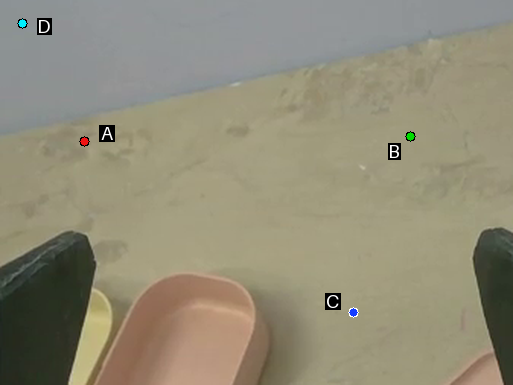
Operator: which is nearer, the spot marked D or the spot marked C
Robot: spot marked C
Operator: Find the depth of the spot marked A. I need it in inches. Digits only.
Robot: 28
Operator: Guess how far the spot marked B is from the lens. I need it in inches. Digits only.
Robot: 22
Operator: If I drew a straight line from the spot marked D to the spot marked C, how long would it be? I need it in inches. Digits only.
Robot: 17
